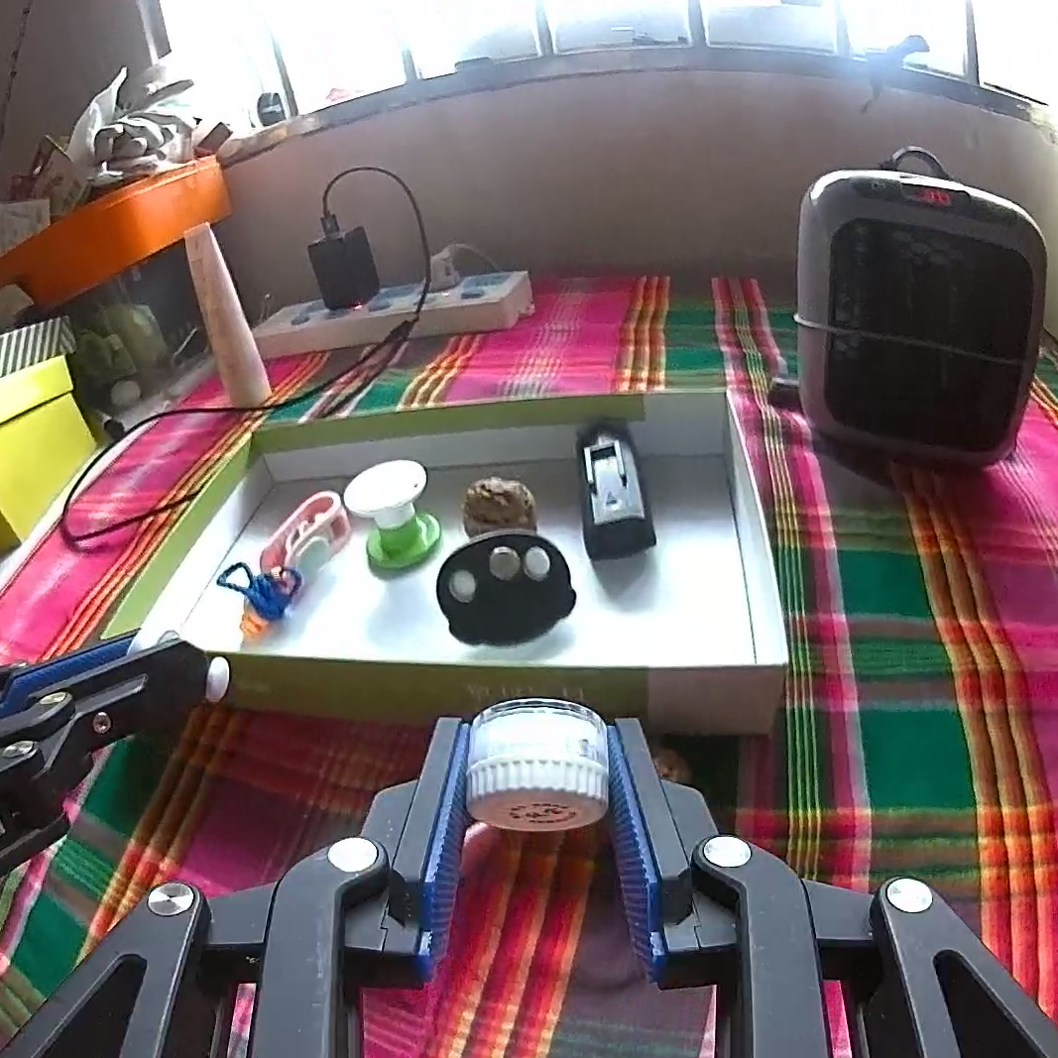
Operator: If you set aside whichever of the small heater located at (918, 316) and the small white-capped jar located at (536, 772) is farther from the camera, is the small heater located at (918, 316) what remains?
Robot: no
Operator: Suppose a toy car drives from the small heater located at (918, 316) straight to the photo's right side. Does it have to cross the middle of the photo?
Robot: no
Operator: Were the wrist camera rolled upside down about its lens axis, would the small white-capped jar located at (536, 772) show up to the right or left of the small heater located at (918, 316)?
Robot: right
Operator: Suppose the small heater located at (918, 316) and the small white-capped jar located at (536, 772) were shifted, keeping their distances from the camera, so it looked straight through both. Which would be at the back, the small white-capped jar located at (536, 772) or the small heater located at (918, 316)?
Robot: the small heater
